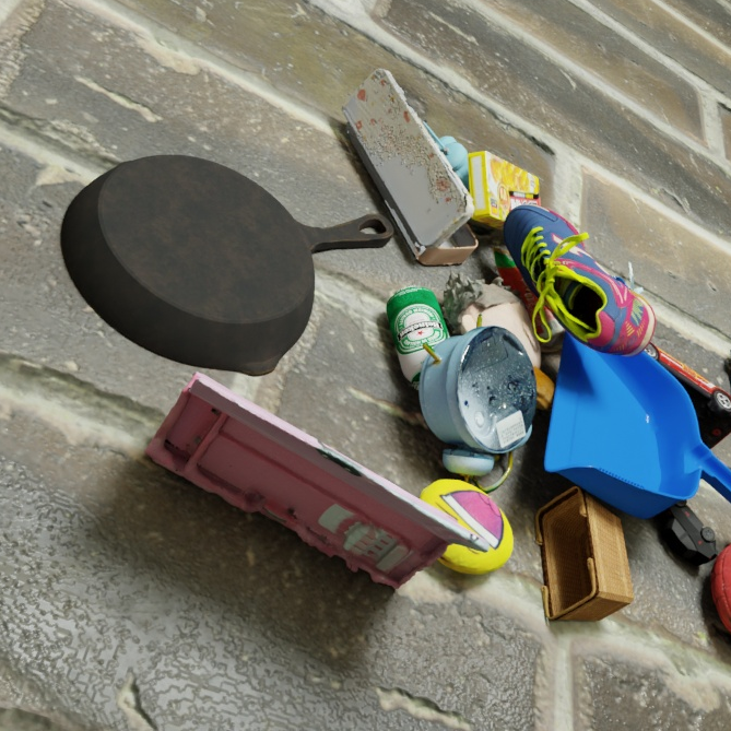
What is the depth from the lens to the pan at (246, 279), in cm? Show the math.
Edges: (61, 252), (391, 229)
Physical size across the view ≈ 31.0 cm
Size in pixels = √((391 - 61)² + (252 - 229)²) = 331 px
Focal length ≈ 1000 px
Distance from the camera = focal length · physical size / size in pixels = 1000 · 31.0 / 331 = 93.7 cm
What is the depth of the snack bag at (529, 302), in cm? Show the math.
Edges: (496, 245), (559, 351)
Physical size across the view ≈ 14.0 cm
Size in pixels = √((559 - 496)² + (351 - 245)²) = 123 px
Distance from the camera = focal length · physical size / size in pixels = 1000 · 14.0 / 123 = 113.8 cm
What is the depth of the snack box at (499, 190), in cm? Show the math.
Edges: (492, 153), (492, 229)
Physical size across the view ≈ 8.8 cm
Size in pixels = 229 - 153 = 76 px
Distance from the camera = focal length · physical size / size in pixels = 1000 · 8.8 / 76 = 115.8 cm
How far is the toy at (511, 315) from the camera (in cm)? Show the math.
Edges: (444, 289), (554, 387)
Physical size across the view ≈ 15.1 cm
Size in pixels = √((554 - 444)² + (387 - 289)²) = 147 px
Distance from the camera = focal length · physical size / size in pixels = 1000 · 15.1 / 147 = 102.7 cm
